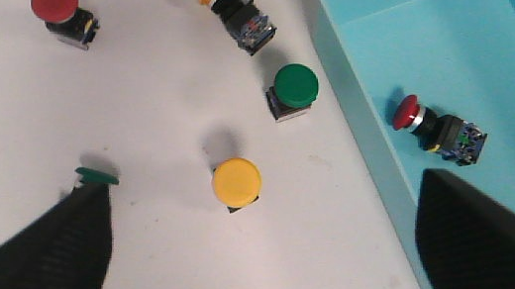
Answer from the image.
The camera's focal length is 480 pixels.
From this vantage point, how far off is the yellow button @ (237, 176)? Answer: 37.5cm.
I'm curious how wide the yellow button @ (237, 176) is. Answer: 3.6cm.
